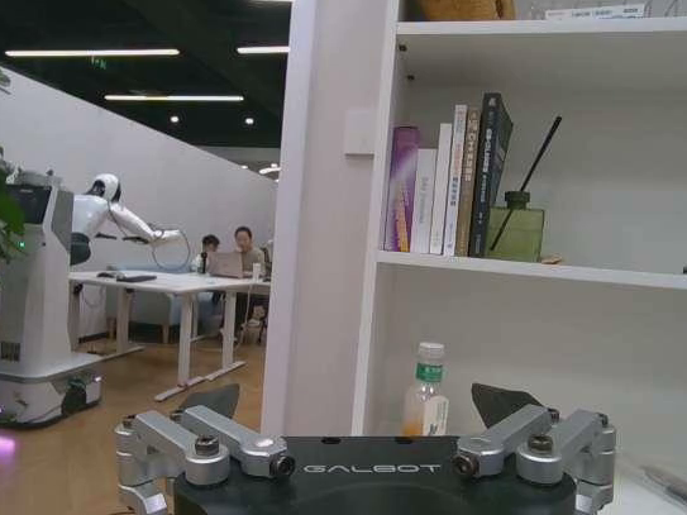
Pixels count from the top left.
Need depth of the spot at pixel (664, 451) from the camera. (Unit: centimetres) The camera sees the spot at pixel (664, 451) at a depth of 89.7 centimeters.
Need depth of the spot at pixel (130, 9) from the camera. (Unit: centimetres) The camera sees the spot at pixel (130, 9) at a depth of 594.5 centimeters.
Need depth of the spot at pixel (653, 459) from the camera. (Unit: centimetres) The camera sees the spot at pixel (653, 459) at a depth of 90.1 centimeters.
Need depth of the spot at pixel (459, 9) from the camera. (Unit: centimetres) The camera sees the spot at pixel (459, 9) at a depth of 75.8 centimeters.
